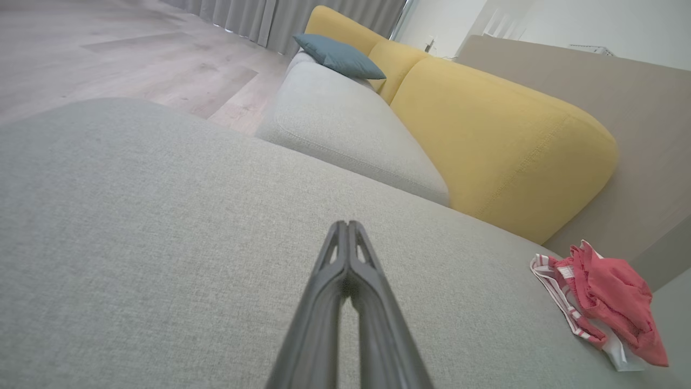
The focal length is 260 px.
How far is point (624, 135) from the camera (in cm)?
71.3
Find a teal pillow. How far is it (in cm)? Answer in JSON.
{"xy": [334, 54], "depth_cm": 153.4}
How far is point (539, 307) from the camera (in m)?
0.365
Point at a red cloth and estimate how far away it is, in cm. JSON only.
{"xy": [610, 289], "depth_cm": 33.7}
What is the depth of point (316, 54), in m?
1.548
